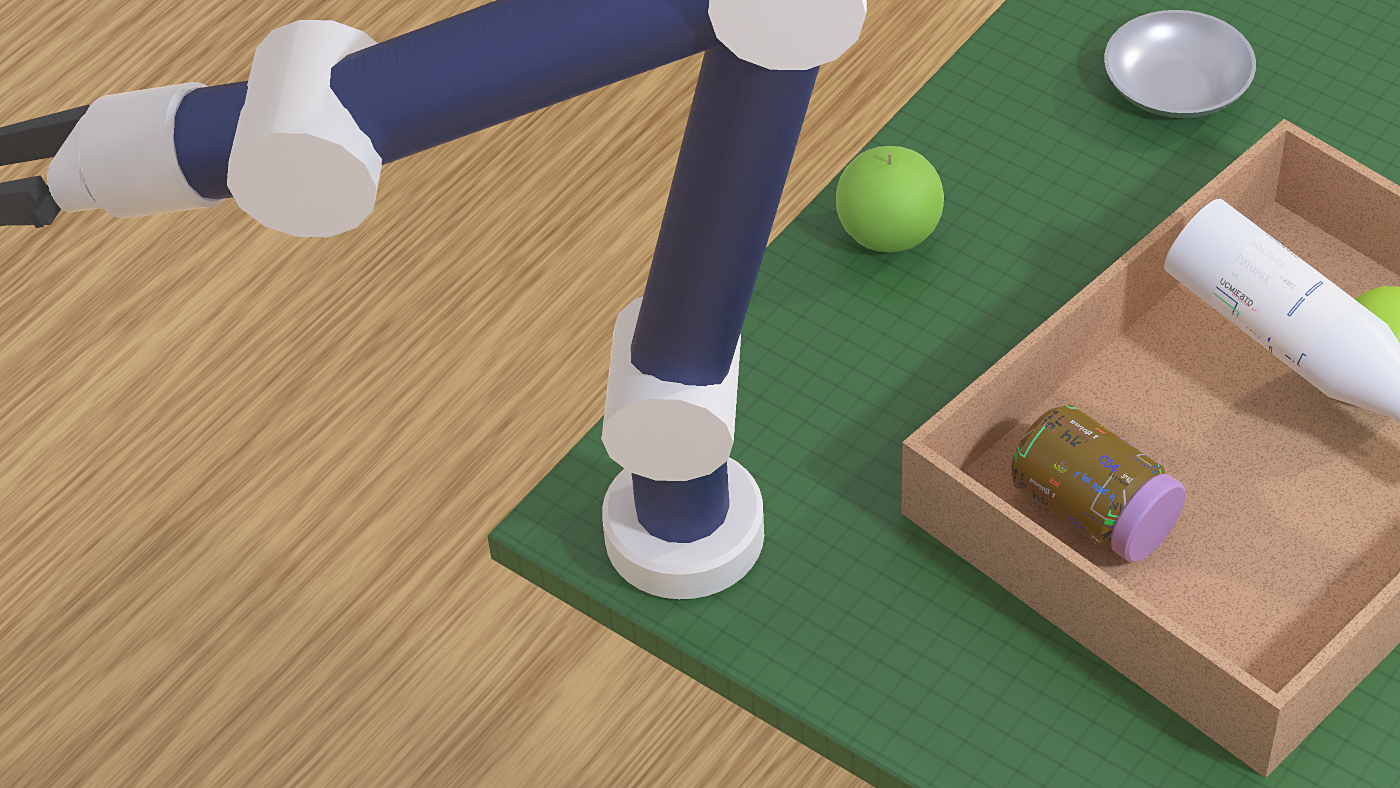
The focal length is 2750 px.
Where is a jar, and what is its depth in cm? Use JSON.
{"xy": [1097, 483], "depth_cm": 175.1}
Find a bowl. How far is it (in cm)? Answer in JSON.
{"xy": [1180, 63], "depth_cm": 208.1}
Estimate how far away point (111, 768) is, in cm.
254.3
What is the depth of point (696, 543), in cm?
177.1
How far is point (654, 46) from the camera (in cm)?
142.4
